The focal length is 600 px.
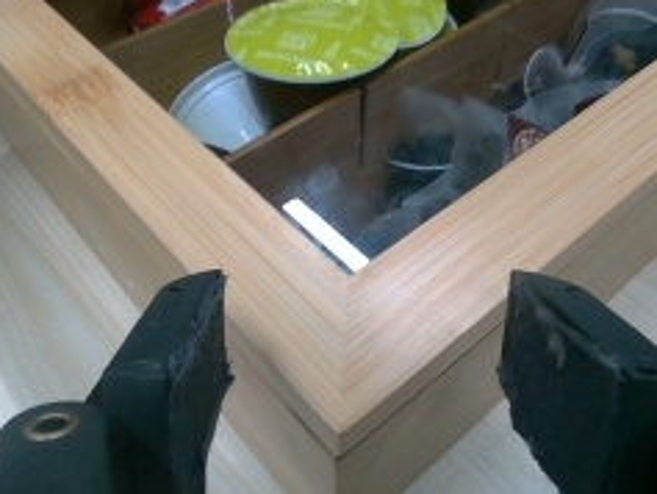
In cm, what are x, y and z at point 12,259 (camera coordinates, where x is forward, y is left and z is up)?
(23.5, 12.6, -0.5)

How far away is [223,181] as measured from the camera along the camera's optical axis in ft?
0.45

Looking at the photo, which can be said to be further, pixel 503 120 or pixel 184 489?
pixel 503 120

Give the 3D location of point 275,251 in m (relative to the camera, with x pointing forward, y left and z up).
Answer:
(0.124, 0.011, -0.001)

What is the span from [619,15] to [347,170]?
0.11 meters

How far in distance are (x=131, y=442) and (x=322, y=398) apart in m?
0.04

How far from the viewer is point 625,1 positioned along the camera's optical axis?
0.695ft

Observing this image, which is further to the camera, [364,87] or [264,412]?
[364,87]

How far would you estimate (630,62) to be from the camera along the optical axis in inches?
8.38

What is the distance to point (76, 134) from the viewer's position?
149 mm

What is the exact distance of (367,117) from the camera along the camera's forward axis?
0.621ft

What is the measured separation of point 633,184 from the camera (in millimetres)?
138

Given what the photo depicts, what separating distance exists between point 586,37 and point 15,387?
0.758 feet

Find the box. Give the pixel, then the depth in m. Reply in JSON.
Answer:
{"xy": [139, 151], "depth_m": 0.144}

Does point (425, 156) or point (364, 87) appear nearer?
point (364, 87)

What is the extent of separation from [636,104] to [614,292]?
0.271 ft

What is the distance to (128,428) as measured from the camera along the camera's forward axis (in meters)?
0.07

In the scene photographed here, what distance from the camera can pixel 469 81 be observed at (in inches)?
8.51
